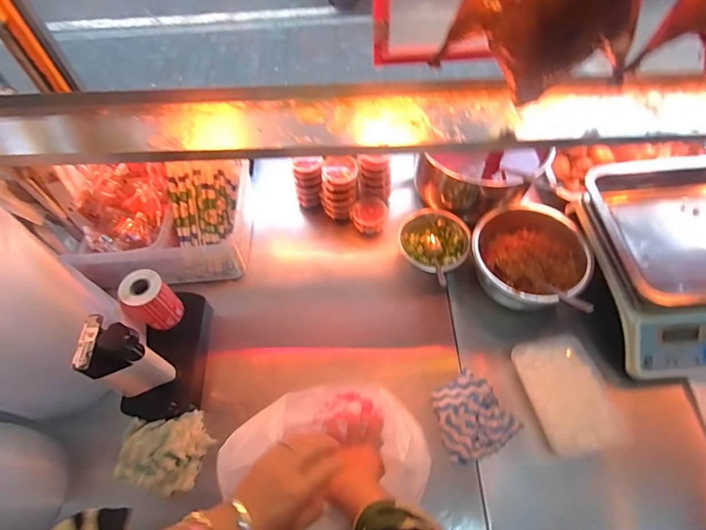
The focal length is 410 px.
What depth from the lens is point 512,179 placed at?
725mm

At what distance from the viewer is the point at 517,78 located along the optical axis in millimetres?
465

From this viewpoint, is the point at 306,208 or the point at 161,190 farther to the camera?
the point at 306,208

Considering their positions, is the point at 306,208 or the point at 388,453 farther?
the point at 306,208

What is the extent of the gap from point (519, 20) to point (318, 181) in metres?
0.46

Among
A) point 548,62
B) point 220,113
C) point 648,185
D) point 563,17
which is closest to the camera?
point 563,17

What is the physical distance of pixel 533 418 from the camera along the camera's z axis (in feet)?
2.07

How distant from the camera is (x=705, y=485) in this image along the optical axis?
606mm

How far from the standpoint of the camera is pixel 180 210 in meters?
0.72

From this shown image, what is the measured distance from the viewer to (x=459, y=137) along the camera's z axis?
50.9cm

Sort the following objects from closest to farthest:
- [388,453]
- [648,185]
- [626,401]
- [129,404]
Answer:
[388,453], [129,404], [626,401], [648,185]

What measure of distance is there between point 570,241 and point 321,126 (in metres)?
0.49

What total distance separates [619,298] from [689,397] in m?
0.19

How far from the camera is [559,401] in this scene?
603 millimetres

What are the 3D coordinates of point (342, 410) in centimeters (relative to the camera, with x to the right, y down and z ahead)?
(-1.3, 19.2, 54.2)

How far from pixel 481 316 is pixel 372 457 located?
379 mm

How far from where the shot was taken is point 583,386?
1.986ft

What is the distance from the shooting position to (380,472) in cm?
51.5

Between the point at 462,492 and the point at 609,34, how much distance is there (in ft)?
1.91

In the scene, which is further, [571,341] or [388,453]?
[571,341]

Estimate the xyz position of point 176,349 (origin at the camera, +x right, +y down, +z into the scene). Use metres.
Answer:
(-0.289, 0.137, 0.675)

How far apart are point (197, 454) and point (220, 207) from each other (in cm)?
40.0

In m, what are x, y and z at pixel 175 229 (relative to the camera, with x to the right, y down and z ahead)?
(-0.309, -0.062, 0.716)
